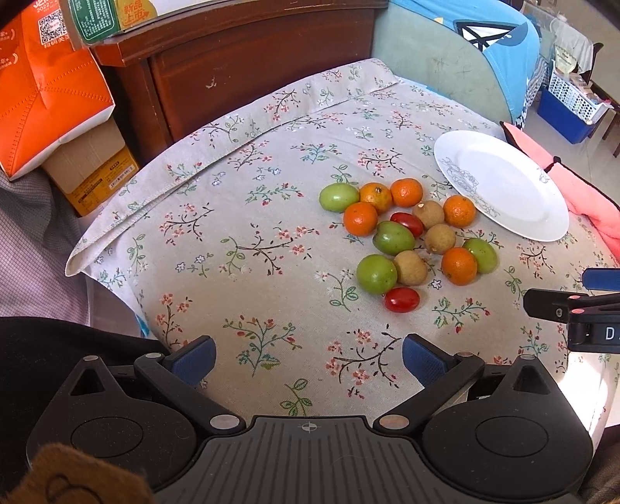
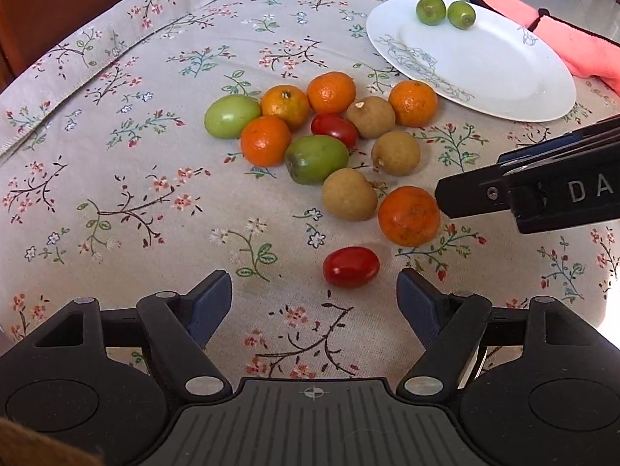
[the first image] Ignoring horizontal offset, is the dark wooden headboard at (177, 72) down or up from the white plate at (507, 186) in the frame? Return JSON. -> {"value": "up"}
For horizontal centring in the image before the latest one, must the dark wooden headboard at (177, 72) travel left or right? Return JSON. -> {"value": "right"}
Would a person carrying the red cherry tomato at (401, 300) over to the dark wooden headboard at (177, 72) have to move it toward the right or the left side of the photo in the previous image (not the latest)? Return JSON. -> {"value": "left"}
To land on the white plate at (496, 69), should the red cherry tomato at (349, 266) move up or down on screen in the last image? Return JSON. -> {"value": "up"}
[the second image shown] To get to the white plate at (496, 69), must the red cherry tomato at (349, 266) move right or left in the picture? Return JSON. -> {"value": "right"}
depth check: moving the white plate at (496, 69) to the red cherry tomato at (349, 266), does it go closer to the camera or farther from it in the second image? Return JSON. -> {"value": "closer"}
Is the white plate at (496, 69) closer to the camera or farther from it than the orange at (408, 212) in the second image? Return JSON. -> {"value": "farther"}
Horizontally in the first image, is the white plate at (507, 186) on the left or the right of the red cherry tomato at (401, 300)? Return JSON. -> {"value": "right"}
